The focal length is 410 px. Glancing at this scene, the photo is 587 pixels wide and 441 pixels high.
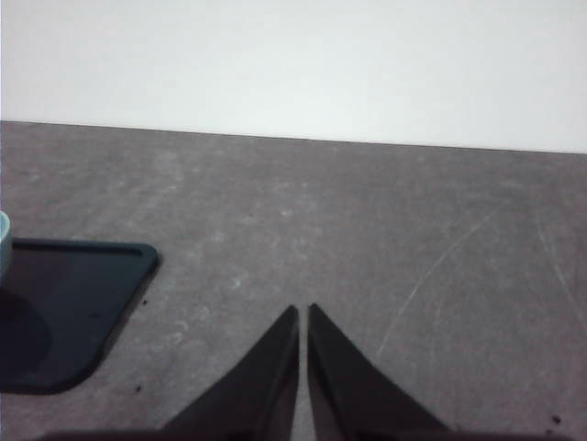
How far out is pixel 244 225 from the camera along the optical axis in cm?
43.9

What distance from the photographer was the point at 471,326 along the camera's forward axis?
12.50 inches

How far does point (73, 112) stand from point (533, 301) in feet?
2.34

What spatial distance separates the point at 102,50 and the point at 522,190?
0.65 metres

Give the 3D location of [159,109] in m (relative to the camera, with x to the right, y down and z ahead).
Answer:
(-0.233, -0.180, 0.684)

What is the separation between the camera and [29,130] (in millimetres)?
679

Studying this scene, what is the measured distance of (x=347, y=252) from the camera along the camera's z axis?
1.316 feet

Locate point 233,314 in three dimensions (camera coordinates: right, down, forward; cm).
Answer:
(-5.2, 7.3, 31.9)

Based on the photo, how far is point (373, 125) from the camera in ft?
2.21

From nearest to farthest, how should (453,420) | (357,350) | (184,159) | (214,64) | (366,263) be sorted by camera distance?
(357,350) → (453,420) → (366,263) → (184,159) → (214,64)

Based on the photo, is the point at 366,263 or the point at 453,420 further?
the point at 366,263

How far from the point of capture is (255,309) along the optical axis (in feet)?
1.06

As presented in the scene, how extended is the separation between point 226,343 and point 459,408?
0.16 meters

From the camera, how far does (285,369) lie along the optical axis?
91 mm

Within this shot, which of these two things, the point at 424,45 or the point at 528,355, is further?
the point at 424,45

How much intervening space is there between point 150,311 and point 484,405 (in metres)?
0.24

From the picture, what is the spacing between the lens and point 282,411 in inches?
3.61
